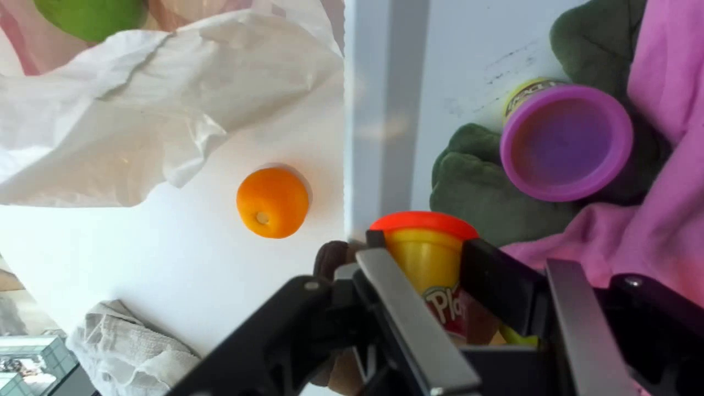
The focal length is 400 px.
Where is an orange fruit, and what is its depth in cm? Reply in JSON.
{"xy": [273, 203], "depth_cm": 40.9}
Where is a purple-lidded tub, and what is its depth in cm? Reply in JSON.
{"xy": [566, 143], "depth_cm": 17.7}
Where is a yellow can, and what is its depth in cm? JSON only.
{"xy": [430, 270], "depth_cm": 14.7}
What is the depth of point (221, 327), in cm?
58.7
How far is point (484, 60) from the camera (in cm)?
21.2
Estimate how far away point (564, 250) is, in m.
0.20
